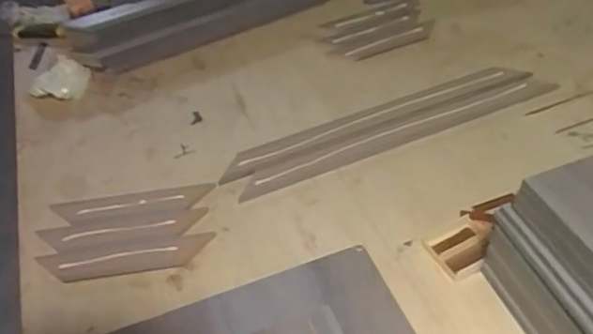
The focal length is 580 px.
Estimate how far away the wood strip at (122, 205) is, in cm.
77.0
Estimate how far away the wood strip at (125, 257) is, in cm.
70.5
